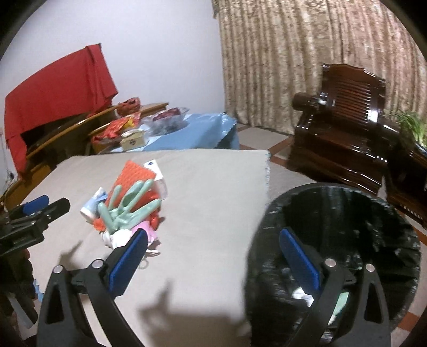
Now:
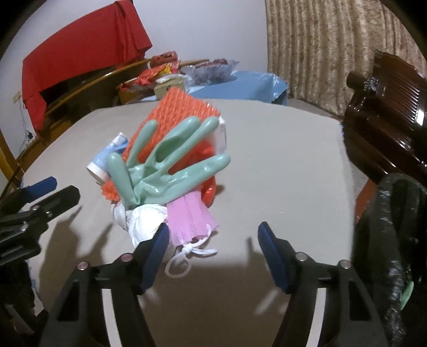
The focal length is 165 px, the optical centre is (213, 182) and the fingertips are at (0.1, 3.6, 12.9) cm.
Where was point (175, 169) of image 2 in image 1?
[134, 209]
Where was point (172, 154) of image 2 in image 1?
[131, 202]
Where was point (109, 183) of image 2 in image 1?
[97, 220]
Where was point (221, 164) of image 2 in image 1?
[156, 205]
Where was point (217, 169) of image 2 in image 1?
[154, 208]
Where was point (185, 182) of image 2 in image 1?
[139, 216]
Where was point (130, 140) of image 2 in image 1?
[108, 194]
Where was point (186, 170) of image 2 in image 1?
[139, 209]
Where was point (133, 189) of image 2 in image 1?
[113, 222]
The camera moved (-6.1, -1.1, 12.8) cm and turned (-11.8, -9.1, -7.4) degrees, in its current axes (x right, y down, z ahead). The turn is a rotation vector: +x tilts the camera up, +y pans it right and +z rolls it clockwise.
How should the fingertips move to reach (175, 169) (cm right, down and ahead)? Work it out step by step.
In image 1: (134, 209)
Lens distortion: too large to triangulate
Depth ≈ 15.2 cm
Right of the camera = (x - centre x) × depth / focal length = (175 - 213) × 15.2 / 165 = -3.5 cm
Down from the camera = (y - centre y) × depth / focal length = (169 - 182) × 15.2 / 165 = -1.2 cm
From the fingertips = (right, down, depth) - fingertips = (-3.5, -1.2, 15.2) - (0.1, 3.6, 12.9) = (-3.6, -4.8, 2.3) cm
If I closed now, would that point be between the fingertips? no
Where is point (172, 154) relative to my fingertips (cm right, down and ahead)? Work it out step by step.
In image 1: (131, 202)
Lens distortion: too large to triangulate
Depth ≈ 13.9 cm
Right of the camera ≈ -3.6 cm
Down from the camera ≈ -2.4 cm
From the fingertips = (right, down, depth) - fingertips = (-3.6, -2.4, 13.9) - (0.1, 3.6, 12.9) = (-3.7, -6.0, 1.0) cm
If I closed now, would that point be between the fingertips? no
